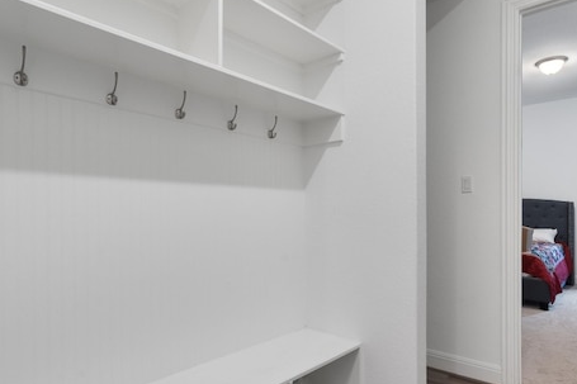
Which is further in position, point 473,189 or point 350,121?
point 473,189

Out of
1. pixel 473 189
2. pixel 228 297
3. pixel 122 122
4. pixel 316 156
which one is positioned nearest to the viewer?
pixel 122 122

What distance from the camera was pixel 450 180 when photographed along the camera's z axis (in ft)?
7.56

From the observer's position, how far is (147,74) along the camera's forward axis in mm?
1301

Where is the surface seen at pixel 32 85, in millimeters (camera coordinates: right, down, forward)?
(-705, -292, 1117)

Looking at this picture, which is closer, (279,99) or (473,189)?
(279,99)

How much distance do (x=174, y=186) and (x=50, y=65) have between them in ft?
1.66

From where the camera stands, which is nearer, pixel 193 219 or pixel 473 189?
pixel 193 219

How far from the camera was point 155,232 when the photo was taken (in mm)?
1347

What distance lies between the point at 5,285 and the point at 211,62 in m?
0.87

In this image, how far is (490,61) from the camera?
7.08 feet

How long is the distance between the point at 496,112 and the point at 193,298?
195 centimetres

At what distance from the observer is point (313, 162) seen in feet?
6.09

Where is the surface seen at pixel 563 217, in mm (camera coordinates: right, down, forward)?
(3878, 355, 4848)

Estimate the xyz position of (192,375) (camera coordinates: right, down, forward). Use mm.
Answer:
(-346, 671, 1346)

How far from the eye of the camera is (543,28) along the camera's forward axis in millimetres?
3091

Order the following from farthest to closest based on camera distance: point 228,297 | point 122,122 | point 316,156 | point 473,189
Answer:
point 473,189
point 316,156
point 228,297
point 122,122

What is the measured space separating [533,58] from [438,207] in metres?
2.54

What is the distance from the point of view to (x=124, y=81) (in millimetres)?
1295

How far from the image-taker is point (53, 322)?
1118mm

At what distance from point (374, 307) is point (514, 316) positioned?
1020mm

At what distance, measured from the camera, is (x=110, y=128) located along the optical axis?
1.27 meters

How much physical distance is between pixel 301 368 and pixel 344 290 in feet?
1.46
